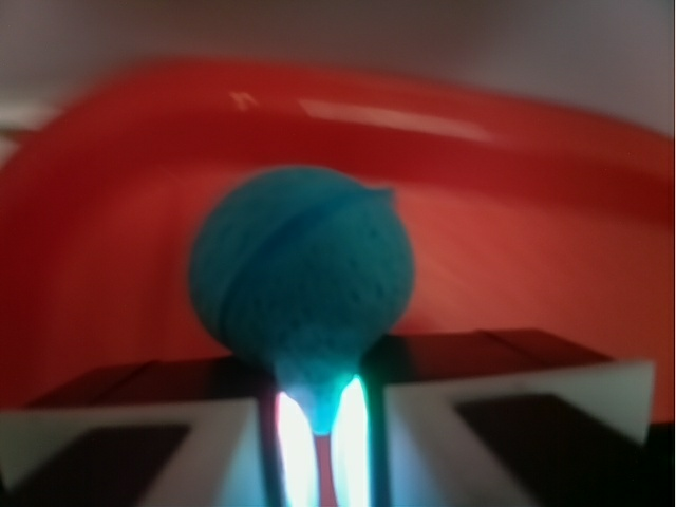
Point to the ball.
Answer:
[301,264]

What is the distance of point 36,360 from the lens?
9.3 cm
